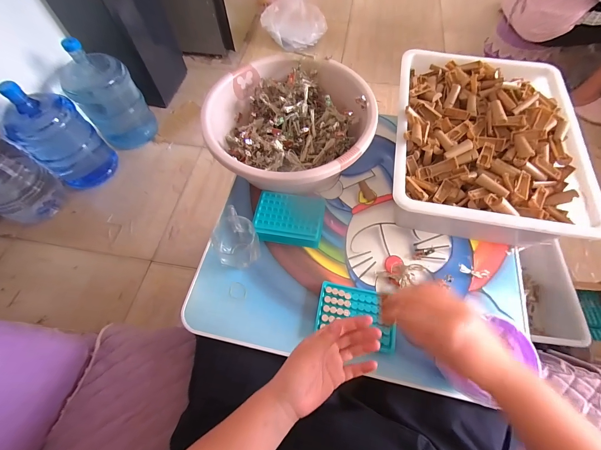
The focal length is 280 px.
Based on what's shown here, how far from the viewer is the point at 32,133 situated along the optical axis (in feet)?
3.298

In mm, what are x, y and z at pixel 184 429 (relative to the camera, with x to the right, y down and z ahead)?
(-180, 320, 432)

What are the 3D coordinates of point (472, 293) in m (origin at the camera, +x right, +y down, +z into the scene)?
(0.314, 0.124, 0.504)

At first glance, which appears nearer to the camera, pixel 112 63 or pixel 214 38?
pixel 112 63

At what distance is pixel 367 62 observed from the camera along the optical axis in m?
1.608

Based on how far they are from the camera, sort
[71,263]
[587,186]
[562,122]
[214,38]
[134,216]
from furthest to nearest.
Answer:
[214,38] → [134,216] → [71,263] → [562,122] → [587,186]

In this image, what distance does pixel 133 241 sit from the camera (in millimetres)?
1110

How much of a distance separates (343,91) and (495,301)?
0.509m

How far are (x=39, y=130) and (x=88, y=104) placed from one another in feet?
0.893

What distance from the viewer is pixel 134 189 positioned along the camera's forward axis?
3.949 ft

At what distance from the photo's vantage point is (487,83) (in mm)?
579

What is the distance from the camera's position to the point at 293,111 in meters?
0.583

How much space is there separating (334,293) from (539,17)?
61.22 inches

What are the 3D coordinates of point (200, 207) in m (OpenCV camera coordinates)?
(-0.435, -0.076, 1.206)

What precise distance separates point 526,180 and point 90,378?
2.749 ft

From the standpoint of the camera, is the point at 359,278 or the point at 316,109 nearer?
the point at 359,278

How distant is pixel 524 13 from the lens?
121.2 centimetres

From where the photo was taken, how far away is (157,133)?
1376 mm

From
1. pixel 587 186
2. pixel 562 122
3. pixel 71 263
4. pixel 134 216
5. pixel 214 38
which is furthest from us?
pixel 214 38

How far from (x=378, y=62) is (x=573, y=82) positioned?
102.7 centimetres

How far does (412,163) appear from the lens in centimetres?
49.8

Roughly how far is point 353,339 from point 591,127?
179.2 centimetres

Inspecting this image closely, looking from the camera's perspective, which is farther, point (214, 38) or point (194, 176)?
point (214, 38)
